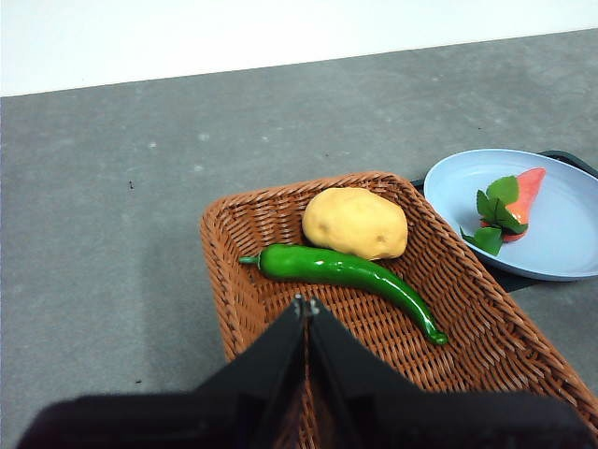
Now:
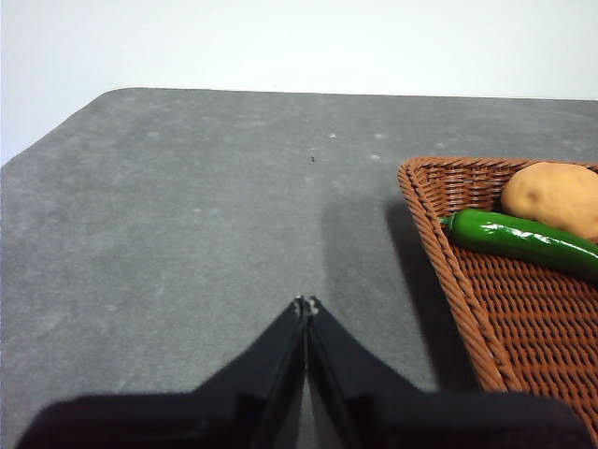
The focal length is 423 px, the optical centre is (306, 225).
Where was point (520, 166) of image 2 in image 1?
[317, 188]
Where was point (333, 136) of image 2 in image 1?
[153, 145]
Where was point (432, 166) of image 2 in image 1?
[236, 206]
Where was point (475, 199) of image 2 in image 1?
[284, 226]
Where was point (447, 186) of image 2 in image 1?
[255, 219]
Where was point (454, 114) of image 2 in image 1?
[279, 91]
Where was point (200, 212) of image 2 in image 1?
[3, 295]
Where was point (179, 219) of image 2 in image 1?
out of view
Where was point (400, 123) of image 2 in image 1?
[225, 113]
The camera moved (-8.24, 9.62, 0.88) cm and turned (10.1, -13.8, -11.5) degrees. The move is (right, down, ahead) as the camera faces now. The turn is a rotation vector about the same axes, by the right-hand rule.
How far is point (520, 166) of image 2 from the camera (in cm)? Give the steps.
Same point in image 1: (317, 188)
Lens distortion: small
Without the rotation = (317, 188) rotated by (-10.1, 13.8, 11.5) degrees = (421, 276)
Disparity in y = 276 − 166 = 110 px
Pixels from centre = 276 − 225 = 51 px
Depth = (focal length × move down − pixels from centre × move ahead) / disparity = (423 × 9.62 − 51 × 0.88) / 110 = (4069.26 − 44.88) / 110 = 4024.38 / 110 = 36.6 cm
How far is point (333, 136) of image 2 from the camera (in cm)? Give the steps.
Same point in image 1: (153, 145)
Lens distortion: small
Without the rotation = (153, 145) rotated by (-10.1, 13.8, 11.5) degrees = (273, 206)
Disparity in y = 206 − 136 = 70 px
Pixels from centre = 206 − 225 = -19 px
Depth = (focal length × move down − pixels from centre × move ahead) / disparity = (423 × 9.62 − (-19) × 0.88) / 70 = (4069.26 − (-16.72)) / 70 = 4085.98 / 70 = 58.4 cm
